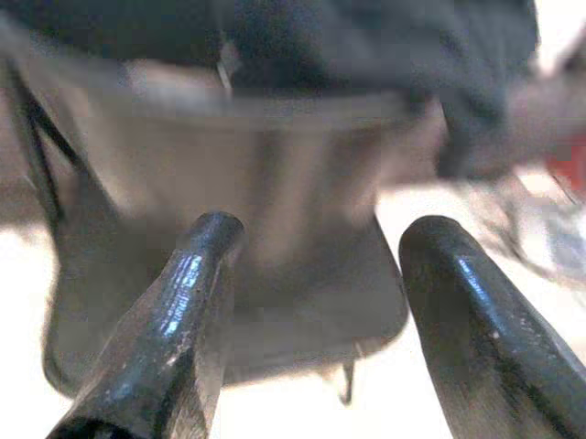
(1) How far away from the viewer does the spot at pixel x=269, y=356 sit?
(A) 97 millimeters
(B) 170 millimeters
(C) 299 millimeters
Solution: (C) 299 millimeters
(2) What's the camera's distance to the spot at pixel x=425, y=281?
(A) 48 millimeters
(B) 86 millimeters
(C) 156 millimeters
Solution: (B) 86 millimeters
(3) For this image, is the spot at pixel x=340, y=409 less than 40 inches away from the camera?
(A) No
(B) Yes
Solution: (B) Yes
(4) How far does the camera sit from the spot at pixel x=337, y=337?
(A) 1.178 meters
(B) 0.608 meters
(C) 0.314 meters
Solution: (C) 0.314 meters
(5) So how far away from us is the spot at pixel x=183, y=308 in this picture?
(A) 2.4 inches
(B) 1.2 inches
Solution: (A) 2.4 inches
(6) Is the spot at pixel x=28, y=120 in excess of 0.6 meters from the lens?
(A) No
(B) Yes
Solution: (A) No
